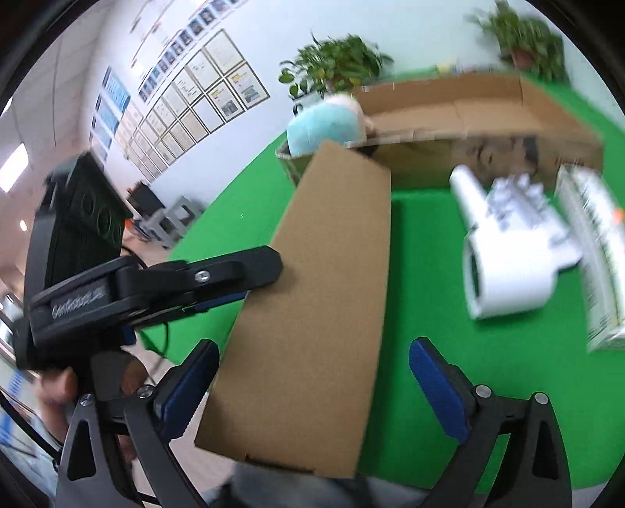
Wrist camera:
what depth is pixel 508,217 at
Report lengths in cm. 16.0 cm
